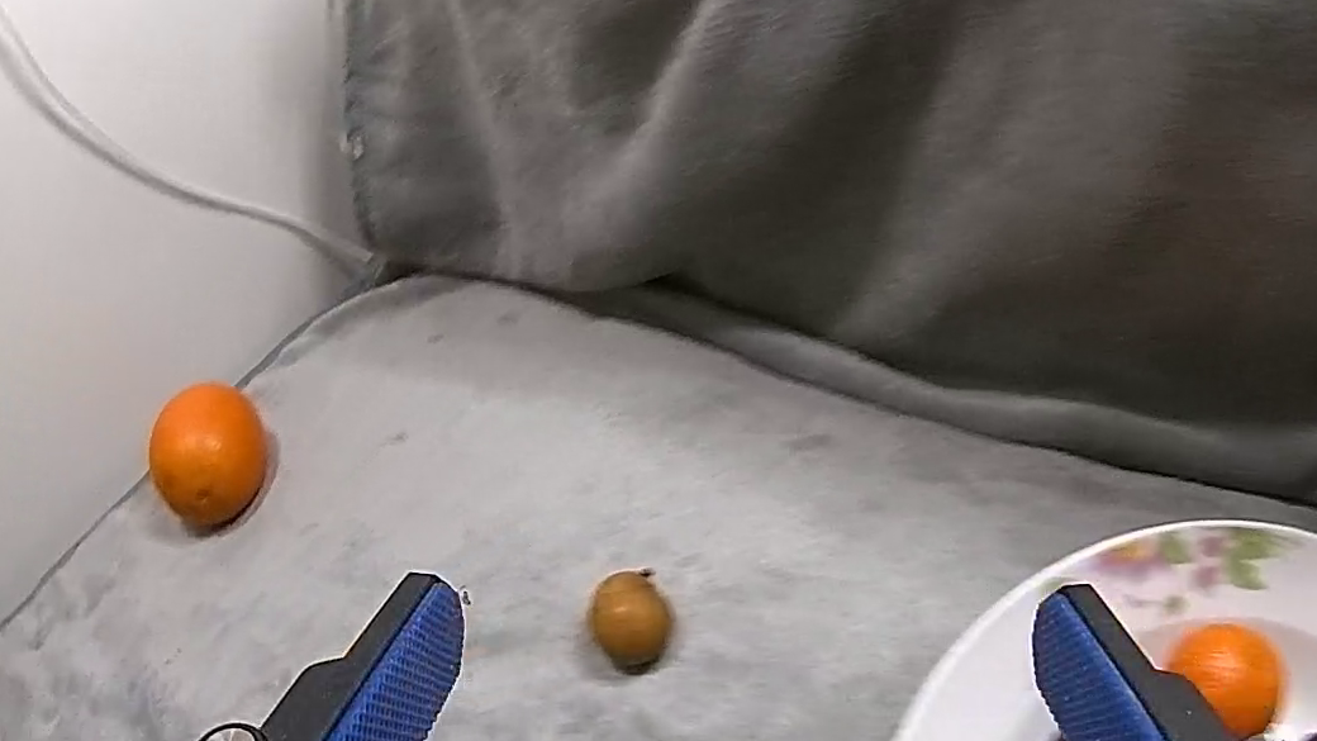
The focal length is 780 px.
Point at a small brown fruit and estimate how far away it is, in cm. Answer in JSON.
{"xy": [627, 613], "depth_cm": 22.5}
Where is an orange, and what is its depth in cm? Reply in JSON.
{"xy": [205, 452], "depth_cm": 29.9}
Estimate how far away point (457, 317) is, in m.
0.408
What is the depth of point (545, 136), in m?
0.332
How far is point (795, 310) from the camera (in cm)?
33.3
